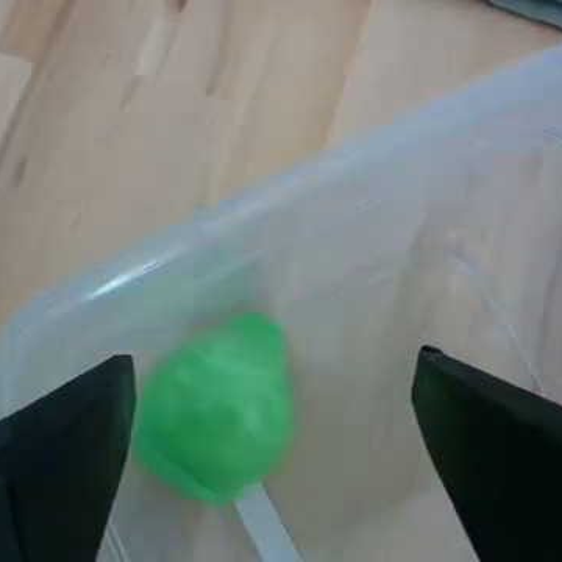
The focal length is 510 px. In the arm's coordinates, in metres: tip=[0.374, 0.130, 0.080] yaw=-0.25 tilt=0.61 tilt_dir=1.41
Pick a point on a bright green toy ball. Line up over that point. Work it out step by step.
Bright green toy ball: at (211, 409)
Spot straight below the gripper: (268, 387)
Offset right in the picture ≈ -0.017 m
Offset up in the picture ≈ -0.006 m
Picture right, in the arm's axes = (cos(yaw), sin(yaw)) = (cos(-0.25), sin(-0.25)) = (0.969, -0.247)
Picture up, in the arm's axes = (-sin(yaw), cos(yaw)) = (0.247, 0.969)
Move = offset right × picture right + offset up × picture up = -0.017 × (0.969, -0.247) + (-0.006) × (0.247, 0.969) = (-0.018, -0.002) m
New position = tip + move = (0.374, 0.130) + (-0.018, -0.002) = (0.356, 0.128) m
Distance to move = √((-0.018)² + (-0.002)²) = 0.018 m
Lined up before moving (within 0.02 m)? 0.018 < 0.02, so yes
